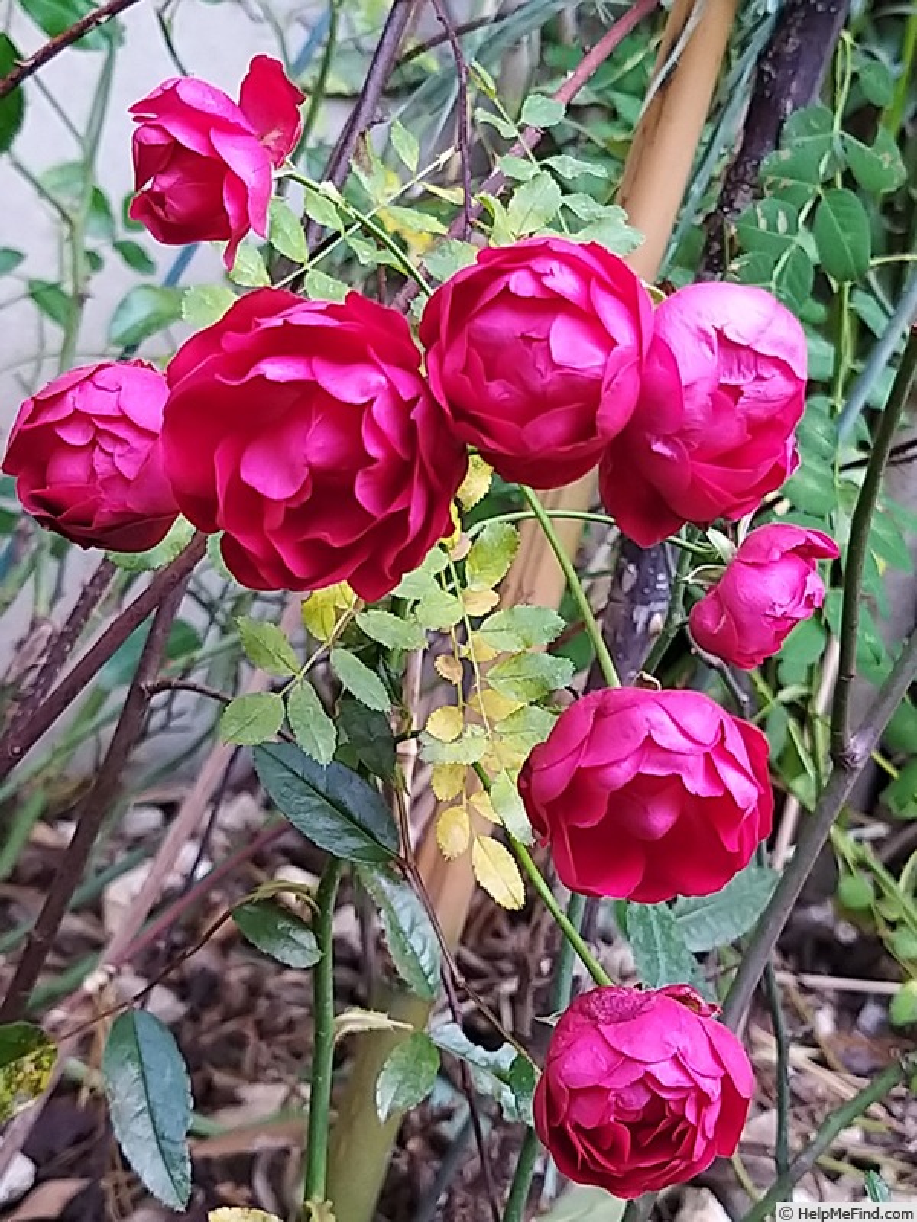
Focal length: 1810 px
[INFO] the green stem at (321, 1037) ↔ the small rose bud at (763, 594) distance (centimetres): 17.6
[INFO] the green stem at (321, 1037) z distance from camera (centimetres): 48.3
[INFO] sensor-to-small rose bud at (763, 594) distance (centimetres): 40.4
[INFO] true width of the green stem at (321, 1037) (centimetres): 0.5
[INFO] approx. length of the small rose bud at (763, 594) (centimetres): 3.7
